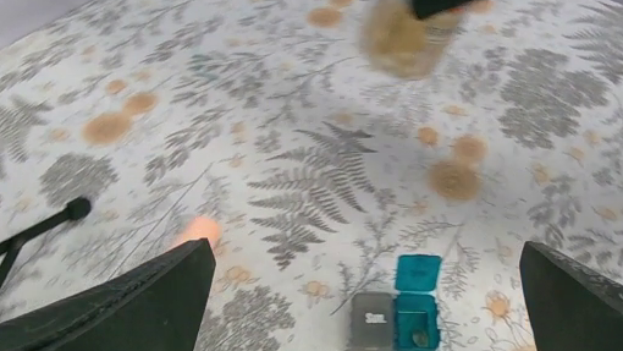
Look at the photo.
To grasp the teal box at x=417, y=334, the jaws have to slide right.
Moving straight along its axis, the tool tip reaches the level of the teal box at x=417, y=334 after 6 cm.
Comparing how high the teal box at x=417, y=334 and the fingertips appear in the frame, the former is lower.
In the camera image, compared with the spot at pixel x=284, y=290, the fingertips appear higher.
